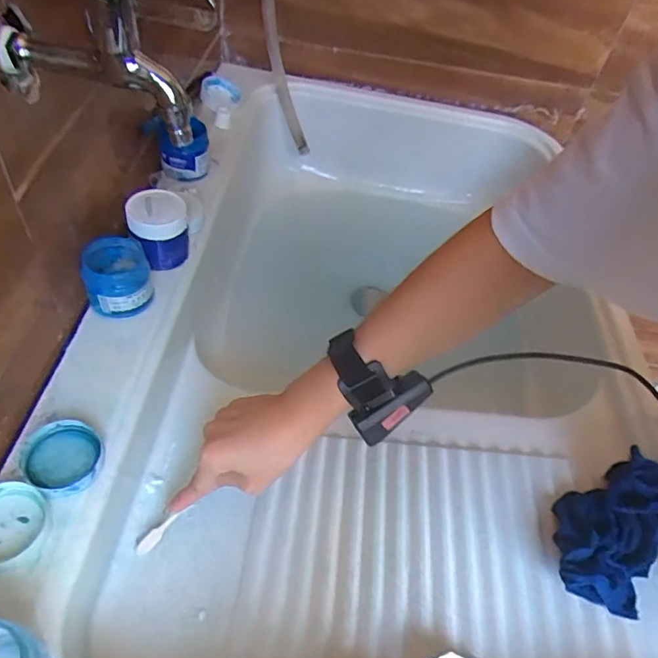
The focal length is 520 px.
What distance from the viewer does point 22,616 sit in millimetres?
322

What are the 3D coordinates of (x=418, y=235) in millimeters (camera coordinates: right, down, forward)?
(167, -175, 999)

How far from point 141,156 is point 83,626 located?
48.8cm

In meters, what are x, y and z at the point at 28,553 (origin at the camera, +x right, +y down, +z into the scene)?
(-0.199, 0.148, 0.336)

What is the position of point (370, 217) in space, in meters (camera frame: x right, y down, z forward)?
(0.076, -0.205, 0.973)

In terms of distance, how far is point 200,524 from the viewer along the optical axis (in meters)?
0.448

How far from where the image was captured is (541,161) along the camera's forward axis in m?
0.930

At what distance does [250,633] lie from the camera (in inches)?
15.34

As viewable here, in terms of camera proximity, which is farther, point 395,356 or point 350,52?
point 350,52

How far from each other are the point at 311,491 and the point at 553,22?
81.8cm

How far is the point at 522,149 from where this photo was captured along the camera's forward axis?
0.918m

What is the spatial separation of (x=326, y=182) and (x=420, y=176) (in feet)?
0.557

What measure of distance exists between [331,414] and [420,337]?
0.090 metres

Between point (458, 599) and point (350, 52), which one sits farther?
point (350, 52)

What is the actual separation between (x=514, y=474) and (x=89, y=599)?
0.374 metres

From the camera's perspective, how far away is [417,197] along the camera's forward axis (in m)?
0.967

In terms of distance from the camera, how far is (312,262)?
37.05 inches

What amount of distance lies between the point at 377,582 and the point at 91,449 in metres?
0.246

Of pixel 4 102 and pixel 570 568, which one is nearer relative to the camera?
pixel 4 102

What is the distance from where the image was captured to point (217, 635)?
38.9 centimetres

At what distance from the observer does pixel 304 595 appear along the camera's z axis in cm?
40.9

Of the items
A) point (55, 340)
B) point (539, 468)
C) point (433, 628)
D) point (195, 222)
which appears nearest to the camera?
point (433, 628)

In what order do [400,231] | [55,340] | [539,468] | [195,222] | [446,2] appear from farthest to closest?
[400,231] > [446,2] > [195,222] > [539,468] > [55,340]
